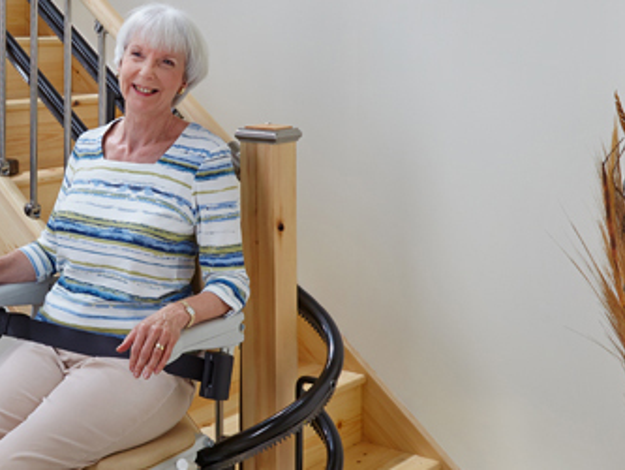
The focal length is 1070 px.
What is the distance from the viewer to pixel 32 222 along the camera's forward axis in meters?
2.43

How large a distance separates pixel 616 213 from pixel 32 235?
130cm

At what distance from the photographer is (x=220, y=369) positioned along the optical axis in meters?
1.83

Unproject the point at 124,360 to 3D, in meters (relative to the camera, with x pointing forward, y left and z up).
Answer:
(1.86, 0.33, -0.22)

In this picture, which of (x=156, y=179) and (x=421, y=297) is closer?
(x=156, y=179)

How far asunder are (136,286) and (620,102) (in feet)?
4.22

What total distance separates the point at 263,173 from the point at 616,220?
2.73 feet

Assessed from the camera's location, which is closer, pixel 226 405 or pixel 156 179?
pixel 156 179

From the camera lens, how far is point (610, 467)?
2710mm

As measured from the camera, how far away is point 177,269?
6.26 ft

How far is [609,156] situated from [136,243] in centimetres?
120

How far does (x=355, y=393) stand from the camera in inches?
118

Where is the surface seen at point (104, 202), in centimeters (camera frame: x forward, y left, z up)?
(190, 37, 6)

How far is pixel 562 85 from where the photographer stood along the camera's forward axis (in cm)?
265

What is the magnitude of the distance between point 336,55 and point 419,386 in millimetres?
952

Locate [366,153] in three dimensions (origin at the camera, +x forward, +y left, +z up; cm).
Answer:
(300, -15, 23)

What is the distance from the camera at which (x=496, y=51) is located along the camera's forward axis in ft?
8.99

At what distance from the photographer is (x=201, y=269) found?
190 centimetres

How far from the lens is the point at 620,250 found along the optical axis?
2.33 metres

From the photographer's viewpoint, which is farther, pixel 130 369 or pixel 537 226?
pixel 537 226

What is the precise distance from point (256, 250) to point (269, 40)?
128cm
